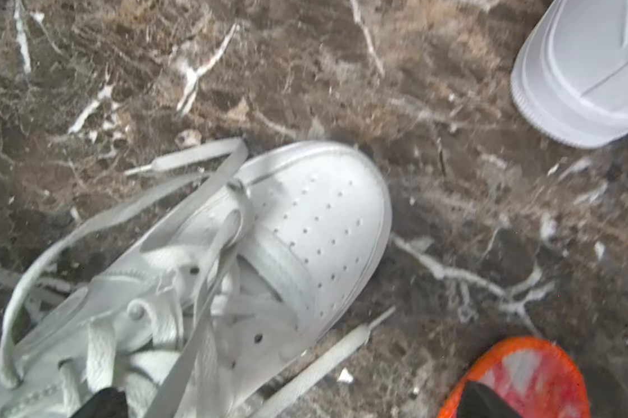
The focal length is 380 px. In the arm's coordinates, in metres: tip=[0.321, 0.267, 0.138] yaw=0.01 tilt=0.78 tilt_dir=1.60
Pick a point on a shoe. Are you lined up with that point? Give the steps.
Shoe: at (615, 36)
Spot straight below the gripper: (291, 369)
Gap right in the picture ≈ 0.146 m
Gap up in the picture ≈ 0.135 m
Picture right, in the arm's axes = (cos(yaw), sin(yaw)) = (cos(0.01), sin(0.01)) = (1.000, 0.010)
Picture up, in the arm's axes = (-sin(yaw), cos(yaw)) = (-0.010, 1.000)
Move = gap right × picture right + gap up × picture up = 0.146 × (1.000, 0.010) + 0.135 × (-0.010, 1.000) = (0.145, 0.136) m
New position = tip + move = (0.321, 0.267) + (0.145, 0.136) = (0.466, 0.403) m
Distance to move = √(0.145² + 0.136²) = 0.199 m
Lined up (within 0.02 m)? 0.199 ≥ 0.02, so no
